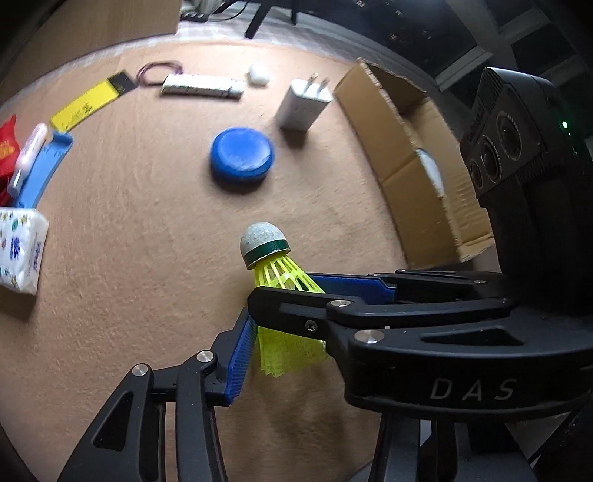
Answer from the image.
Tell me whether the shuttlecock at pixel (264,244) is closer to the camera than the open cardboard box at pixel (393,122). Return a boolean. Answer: true
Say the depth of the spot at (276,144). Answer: 196 millimeters
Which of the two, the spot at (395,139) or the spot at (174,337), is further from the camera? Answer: the spot at (395,139)
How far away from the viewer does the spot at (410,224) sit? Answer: 215 millimeters
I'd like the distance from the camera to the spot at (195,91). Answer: 171 millimeters
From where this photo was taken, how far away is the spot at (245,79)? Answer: 203 millimeters
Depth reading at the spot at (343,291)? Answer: 128 millimeters
